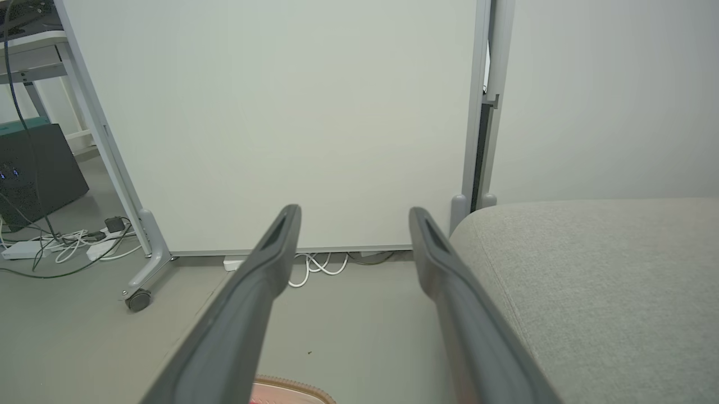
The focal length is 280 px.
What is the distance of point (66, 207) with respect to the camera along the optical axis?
5.480 ft

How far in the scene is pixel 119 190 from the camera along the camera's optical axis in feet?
3.136

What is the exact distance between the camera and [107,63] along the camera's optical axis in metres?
0.664

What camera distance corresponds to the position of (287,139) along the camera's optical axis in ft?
2.370

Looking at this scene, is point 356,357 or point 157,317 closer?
point 356,357

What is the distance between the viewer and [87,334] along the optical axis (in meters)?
0.724

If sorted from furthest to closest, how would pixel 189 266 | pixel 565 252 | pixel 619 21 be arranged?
pixel 189 266
pixel 619 21
pixel 565 252

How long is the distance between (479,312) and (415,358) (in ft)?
2.085

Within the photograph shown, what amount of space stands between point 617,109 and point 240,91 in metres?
0.909

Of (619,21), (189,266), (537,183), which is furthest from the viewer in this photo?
(189,266)

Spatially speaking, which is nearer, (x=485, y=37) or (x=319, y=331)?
(x=485, y=37)

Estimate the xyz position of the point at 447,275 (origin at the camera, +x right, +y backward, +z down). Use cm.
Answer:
(2.4, -7.4, 2.0)

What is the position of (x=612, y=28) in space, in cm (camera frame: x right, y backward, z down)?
(54.7, -55.1, -36.7)

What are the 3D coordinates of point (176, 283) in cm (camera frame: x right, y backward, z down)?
(-59.1, -89.1, 27.3)

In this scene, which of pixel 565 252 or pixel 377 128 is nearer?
pixel 565 252

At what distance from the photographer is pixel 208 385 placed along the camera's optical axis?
5.2cm

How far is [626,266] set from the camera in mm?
290

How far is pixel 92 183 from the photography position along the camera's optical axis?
2.009 m

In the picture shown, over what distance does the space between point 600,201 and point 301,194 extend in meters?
0.669

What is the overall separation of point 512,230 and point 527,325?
16.3 centimetres

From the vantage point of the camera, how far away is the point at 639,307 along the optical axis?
24.5cm

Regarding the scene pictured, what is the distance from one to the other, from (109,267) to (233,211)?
2.025 ft

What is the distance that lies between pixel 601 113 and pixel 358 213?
25.79 inches
